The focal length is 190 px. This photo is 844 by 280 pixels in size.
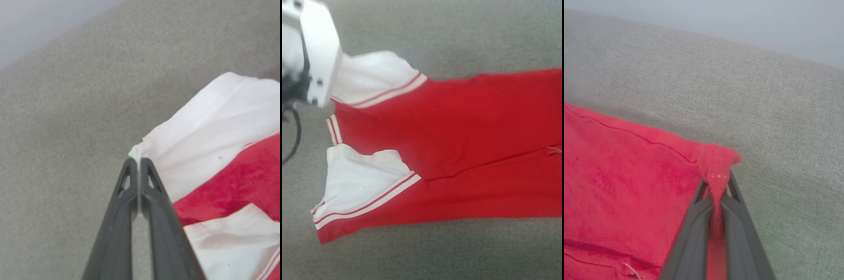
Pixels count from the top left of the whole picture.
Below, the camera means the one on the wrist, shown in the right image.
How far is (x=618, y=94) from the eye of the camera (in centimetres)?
26.0

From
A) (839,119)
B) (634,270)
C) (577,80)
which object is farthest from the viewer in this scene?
(577,80)

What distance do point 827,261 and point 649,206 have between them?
0.559ft

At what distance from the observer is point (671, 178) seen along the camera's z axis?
7.42 inches

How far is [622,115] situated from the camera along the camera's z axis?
0.243 metres

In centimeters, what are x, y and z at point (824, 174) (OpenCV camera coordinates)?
(12.4, 3.6, 19.1)

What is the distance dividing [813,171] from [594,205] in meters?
0.226

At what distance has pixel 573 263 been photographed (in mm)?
176

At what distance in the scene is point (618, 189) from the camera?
0.199 m

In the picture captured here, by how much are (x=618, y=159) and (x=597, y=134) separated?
1.65 inches

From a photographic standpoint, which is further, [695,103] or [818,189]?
[695,103]

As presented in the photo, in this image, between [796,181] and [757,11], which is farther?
[757,11]

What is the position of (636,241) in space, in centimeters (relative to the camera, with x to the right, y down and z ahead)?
(-6.1, 9.2, 17.6)

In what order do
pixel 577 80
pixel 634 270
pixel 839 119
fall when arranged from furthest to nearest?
pixel 577 80
pixel 839 119
pixel 634 270

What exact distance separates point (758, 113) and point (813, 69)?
109mm

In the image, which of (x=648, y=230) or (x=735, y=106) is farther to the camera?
(x=735, y=106)

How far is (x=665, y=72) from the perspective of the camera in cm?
26.9

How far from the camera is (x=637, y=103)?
24.9cm

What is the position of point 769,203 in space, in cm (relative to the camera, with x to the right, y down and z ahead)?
(6.4, 6.3, 18.5)

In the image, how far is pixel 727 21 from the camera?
39.4 centimetres

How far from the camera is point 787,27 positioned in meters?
0.359

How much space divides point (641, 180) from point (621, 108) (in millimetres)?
104

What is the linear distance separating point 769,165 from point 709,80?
0.135 meters
